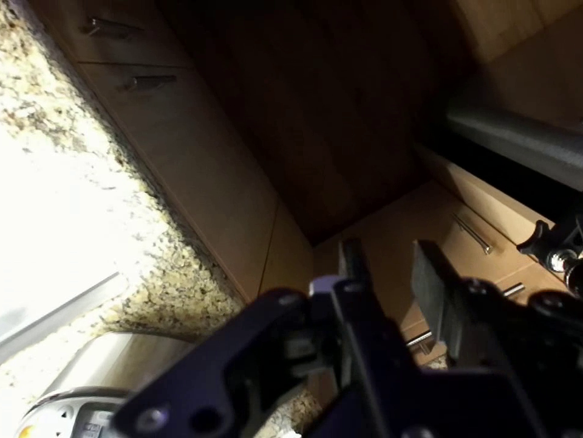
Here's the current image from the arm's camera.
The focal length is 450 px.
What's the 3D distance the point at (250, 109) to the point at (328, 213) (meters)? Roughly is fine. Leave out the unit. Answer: 0.4
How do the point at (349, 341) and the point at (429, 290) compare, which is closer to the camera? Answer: point at (349, 341)
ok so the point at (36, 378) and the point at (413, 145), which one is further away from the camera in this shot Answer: point at (413, 145)
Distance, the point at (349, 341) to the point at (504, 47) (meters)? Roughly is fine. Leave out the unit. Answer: 1.4
